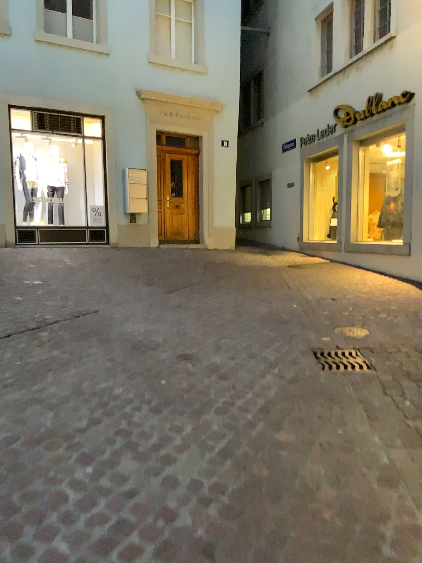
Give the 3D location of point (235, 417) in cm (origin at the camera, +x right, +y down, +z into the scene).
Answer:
(14, 79, 257)

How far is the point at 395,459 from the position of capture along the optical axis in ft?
7.33

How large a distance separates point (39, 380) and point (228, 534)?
5.55 ft

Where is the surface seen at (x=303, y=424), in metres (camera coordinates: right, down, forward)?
(0.51, 0.81, 2.53)

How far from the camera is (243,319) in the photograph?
187 inches

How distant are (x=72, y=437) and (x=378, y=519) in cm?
141

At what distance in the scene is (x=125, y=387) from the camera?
291 centimetres

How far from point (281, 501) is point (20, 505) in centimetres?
102

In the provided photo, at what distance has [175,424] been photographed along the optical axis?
97.3 inches

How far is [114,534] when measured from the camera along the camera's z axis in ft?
5.45

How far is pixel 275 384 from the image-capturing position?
10.00 feet

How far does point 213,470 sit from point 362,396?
1.28 metres

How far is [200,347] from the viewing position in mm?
3730

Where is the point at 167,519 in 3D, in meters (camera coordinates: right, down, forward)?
(-0.16, 0.92, 1.75)

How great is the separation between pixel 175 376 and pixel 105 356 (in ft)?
2.01

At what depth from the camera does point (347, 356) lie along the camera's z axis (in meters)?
3.67

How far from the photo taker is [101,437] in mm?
2293
